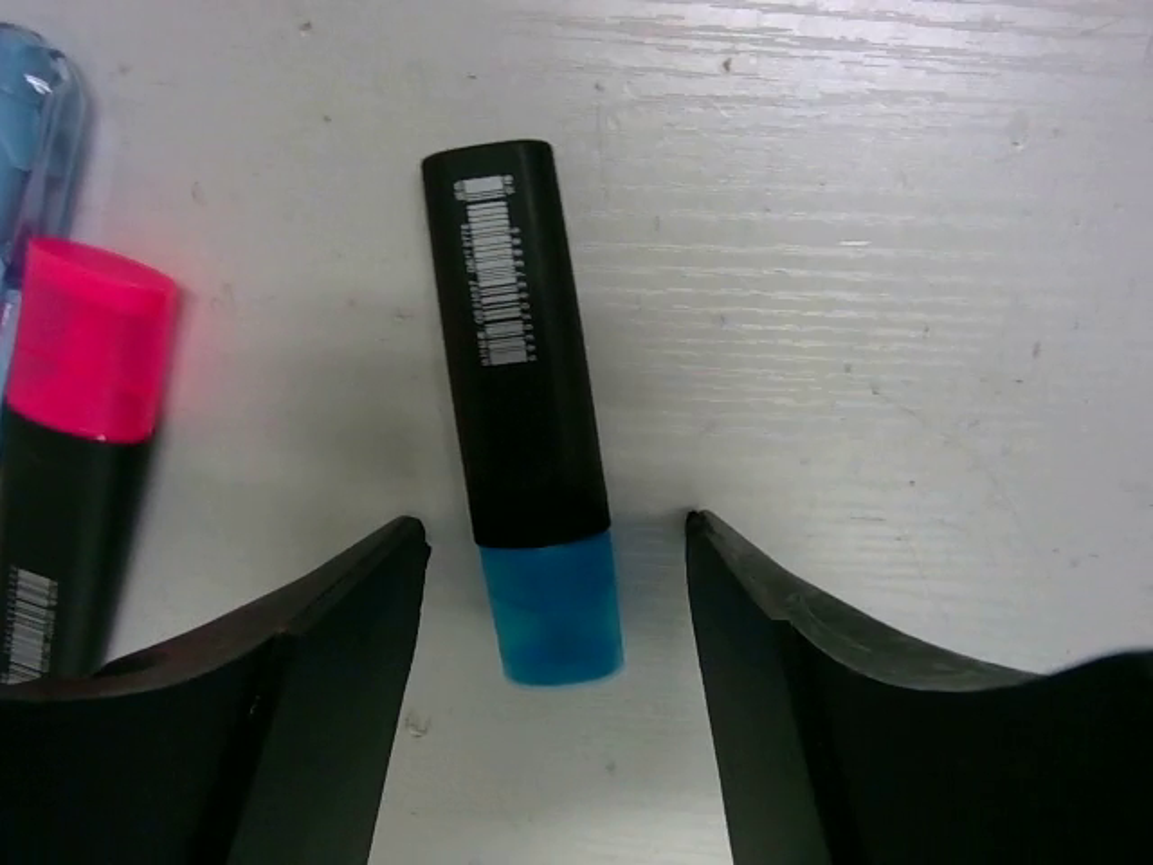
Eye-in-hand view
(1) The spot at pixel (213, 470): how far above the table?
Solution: 0.000 m
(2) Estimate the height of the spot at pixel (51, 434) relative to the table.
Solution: 0.015 m
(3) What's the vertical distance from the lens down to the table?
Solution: 0.142 m
